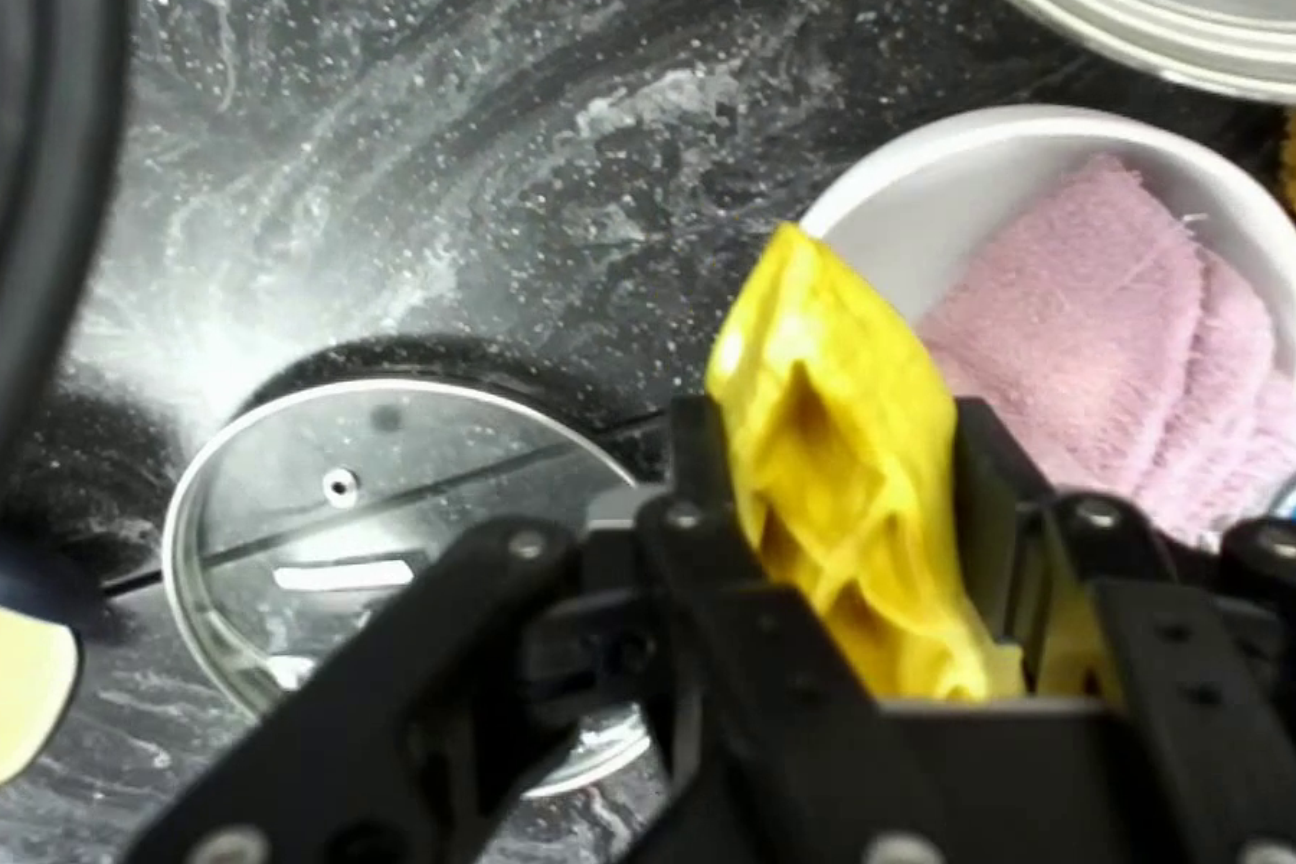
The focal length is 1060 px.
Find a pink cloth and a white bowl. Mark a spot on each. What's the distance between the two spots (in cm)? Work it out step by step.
Pink cloth: at (1083, 324), depth ≈ 24.0 cm
White bowl: at (918, 190), depth ≈ 24.0 cm
Gap in the image plane ≈ 4.8 cm
Depth gap = 24.0 - 24.0 = 0.0 cm
Distance = √(gap in the image plane² + depth gap²) = √(4.8² + 0.0²) = 4.8 cm
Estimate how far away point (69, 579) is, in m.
0.318
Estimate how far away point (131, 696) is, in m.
0.377
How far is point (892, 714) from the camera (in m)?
0.095
